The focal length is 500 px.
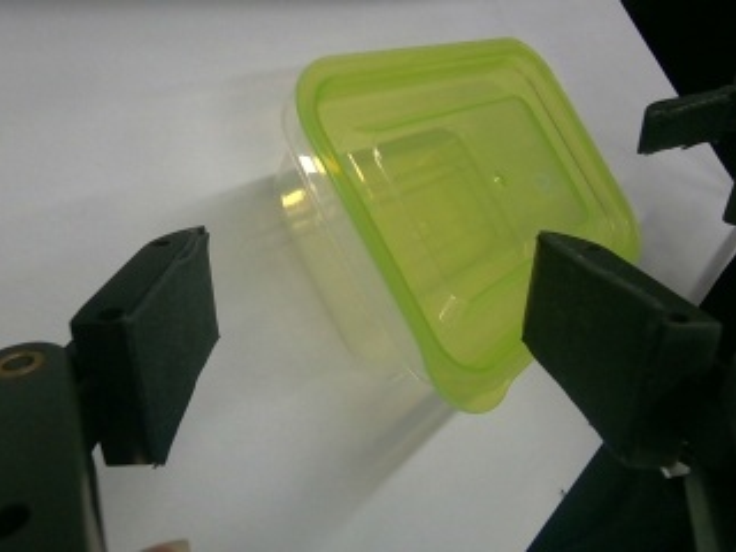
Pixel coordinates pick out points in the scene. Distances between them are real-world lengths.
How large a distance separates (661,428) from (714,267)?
0.388 metres

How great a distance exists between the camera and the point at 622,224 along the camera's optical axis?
22.1cm

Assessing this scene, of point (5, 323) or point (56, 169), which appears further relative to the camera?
point (56, 169)

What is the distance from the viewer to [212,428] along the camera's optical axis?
0.463ft

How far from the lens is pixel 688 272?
0.367 meters

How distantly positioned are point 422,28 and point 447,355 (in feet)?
0.713

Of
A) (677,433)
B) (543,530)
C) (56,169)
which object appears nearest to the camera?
(677,433)

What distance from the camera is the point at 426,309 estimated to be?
14.3 centimetres

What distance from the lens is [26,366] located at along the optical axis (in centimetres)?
6.6

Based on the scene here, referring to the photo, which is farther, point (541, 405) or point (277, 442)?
point (541, 405)

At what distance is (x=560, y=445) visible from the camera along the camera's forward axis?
0.228 m

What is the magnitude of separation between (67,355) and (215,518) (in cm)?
8.4

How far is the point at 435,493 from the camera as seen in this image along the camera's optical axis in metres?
0.180

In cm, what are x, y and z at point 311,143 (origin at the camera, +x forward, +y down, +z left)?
(13.6, -3.6, 1.6)

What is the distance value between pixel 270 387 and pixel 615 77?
0.406 metres

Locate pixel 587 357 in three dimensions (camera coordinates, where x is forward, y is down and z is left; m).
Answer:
(0.091, 0.014, -0.039)

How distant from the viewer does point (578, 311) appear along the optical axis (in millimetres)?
93

